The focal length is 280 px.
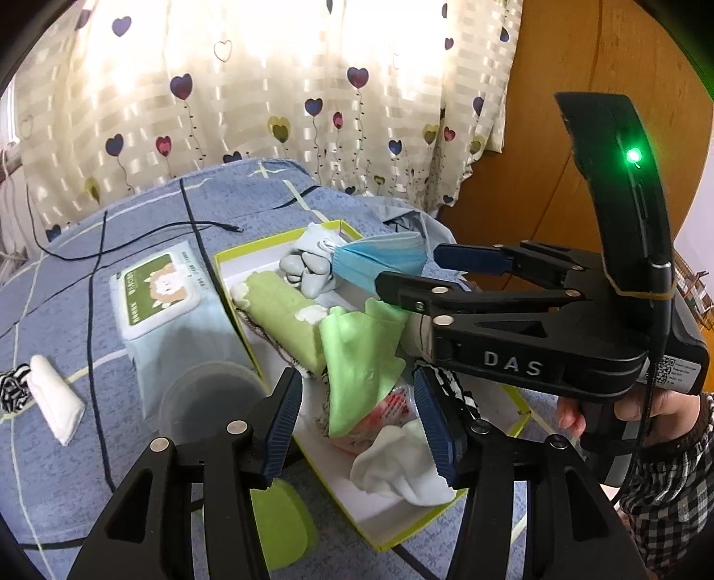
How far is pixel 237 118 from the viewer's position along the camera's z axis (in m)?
0.45

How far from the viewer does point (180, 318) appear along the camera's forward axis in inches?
5.90

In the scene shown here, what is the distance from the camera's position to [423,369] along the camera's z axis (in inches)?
4.37

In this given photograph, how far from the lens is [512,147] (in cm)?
67.9

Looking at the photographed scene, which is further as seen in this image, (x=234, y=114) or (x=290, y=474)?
(x=234, y=114)

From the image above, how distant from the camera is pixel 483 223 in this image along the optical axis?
35.16 inches

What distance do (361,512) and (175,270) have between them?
8.62 inches

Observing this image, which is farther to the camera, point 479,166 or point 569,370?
point 479,166

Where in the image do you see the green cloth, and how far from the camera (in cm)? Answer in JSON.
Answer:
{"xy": [357, 357], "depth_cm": 16.8}

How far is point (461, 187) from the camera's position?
3.003 feet

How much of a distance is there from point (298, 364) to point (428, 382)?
0.399 ft

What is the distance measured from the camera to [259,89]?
0.44 meters

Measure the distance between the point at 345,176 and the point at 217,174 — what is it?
43.4 centimetres

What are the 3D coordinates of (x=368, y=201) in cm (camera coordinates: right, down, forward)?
(3.4, -29.1, 75.4)

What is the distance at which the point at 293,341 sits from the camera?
0.19 meters

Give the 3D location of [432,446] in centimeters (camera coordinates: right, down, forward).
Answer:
(2.6, 4.9, 8.3)

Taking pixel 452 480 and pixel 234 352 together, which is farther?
pixel 234 352

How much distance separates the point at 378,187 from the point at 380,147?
0.14 m
